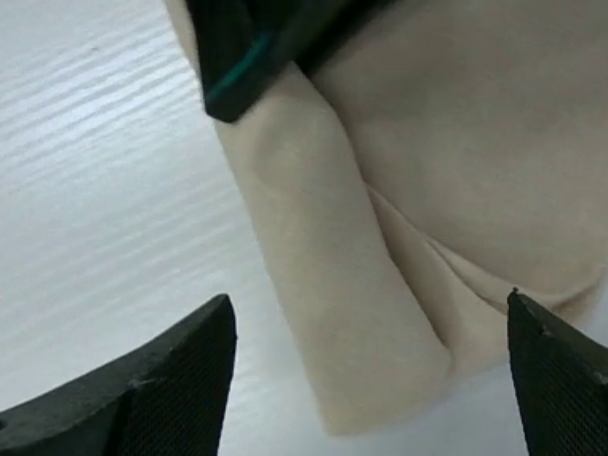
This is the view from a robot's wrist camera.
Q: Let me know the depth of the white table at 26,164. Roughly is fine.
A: Approx. 23 centimetres.
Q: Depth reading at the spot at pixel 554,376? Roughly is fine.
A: Approx. 11 centimetres.
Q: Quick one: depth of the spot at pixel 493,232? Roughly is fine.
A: Approx. 22 centimetres.
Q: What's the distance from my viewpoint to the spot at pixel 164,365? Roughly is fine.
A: Approx. 11 centimetres.
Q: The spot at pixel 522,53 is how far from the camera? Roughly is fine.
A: Approx. 22 centimetres.
